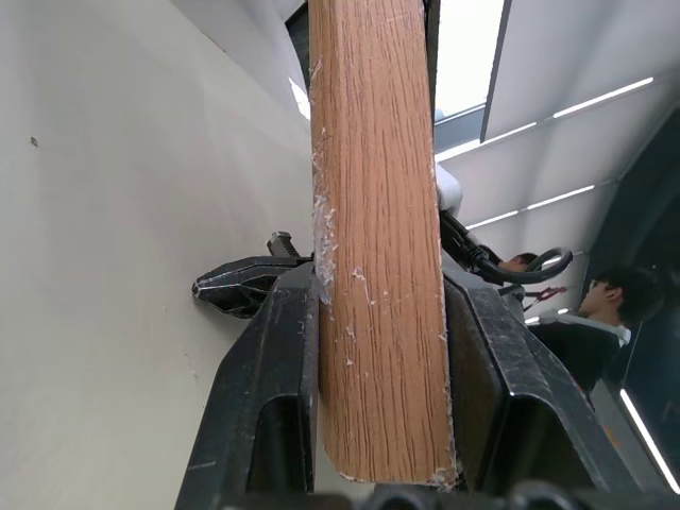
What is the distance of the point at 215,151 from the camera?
0.791 ft

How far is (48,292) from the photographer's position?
109mm

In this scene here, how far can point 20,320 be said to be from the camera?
0.326 ft

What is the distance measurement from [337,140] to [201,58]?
0.749 feet

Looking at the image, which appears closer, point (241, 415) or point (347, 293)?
point (241, 415)

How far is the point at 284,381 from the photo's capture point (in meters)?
0.060

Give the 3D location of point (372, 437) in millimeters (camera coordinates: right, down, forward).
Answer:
(6, 32, 75)

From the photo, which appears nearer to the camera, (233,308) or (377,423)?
(377,423)

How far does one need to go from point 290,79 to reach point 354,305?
50.9 cm

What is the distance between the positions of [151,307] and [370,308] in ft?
0.311

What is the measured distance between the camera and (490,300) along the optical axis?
0.077m

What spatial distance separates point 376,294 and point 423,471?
0.032 m

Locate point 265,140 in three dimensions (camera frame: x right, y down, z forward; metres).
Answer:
(-0.059, -0.092, 0.331)

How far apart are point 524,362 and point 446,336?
1.6 cm

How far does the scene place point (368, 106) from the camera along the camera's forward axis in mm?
91

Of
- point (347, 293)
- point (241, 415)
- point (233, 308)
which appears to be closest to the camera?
point (241, 415)

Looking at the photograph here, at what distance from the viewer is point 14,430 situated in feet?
0.293

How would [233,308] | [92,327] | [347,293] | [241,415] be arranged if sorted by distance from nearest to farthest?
[241,415] → [347,293] → [92,327] → [233,308]

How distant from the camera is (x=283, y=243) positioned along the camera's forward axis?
20.9cm

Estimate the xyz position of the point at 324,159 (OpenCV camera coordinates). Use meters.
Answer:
(-0.003, -0.021, 0.091)

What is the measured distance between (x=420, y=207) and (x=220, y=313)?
122mm

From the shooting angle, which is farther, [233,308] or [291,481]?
[233,308]

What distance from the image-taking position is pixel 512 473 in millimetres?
62
